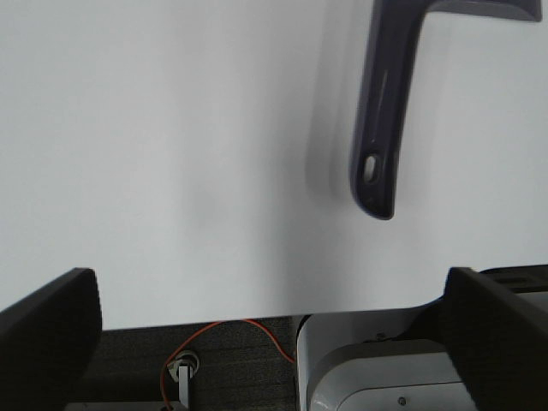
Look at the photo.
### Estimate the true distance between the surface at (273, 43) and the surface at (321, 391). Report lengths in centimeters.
Best guess: 40.8 cm.

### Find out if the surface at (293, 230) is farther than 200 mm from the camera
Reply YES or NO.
YES

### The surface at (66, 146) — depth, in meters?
Somewhere near 0.314 m.

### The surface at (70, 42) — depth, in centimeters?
It's roughly 31.1 cm from the lens.

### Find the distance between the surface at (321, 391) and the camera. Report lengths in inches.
That's 20.1 in.

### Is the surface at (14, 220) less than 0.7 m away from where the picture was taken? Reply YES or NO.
YES

